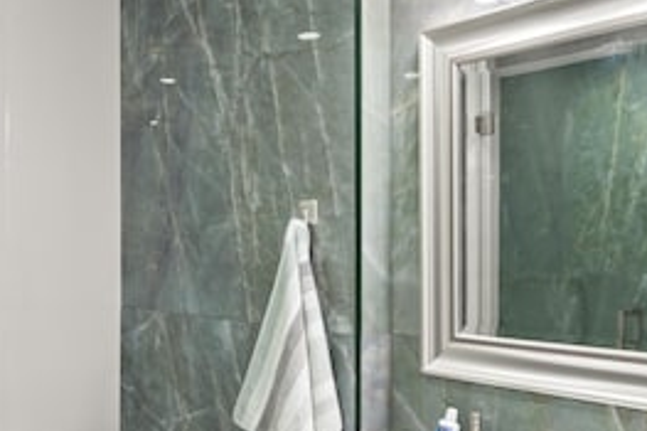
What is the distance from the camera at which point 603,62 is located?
1209mm

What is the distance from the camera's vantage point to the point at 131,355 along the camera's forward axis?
2018mm

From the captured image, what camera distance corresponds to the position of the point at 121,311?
206 cm

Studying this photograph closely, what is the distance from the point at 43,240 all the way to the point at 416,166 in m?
1.02

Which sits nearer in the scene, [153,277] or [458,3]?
[458,3]

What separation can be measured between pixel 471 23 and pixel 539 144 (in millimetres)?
237

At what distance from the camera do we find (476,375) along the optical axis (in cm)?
132

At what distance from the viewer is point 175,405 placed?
1.85 m

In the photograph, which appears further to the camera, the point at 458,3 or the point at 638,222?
the point at 458,3

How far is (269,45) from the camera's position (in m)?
1.62

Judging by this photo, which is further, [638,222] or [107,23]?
[107,23]

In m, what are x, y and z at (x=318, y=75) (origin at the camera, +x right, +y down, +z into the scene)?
(-0.01, -0.26, 1.51)

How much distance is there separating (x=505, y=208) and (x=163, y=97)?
0.96m

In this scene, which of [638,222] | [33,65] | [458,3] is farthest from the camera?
[33,65]

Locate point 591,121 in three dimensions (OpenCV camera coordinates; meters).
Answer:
(0.40, -0.14, 1.23)

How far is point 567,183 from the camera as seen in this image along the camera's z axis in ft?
4.11

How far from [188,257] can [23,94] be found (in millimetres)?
582

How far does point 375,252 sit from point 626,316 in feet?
1.50

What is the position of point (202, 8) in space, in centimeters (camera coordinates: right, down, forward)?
(-28, -47, 181)

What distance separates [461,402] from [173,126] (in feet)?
3.19

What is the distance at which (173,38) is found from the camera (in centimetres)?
190

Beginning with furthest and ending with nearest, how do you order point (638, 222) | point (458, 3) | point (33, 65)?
1. point (33, 65)
2. point (458, 3)
3. point (638, 222)

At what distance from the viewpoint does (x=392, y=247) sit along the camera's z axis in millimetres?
1482
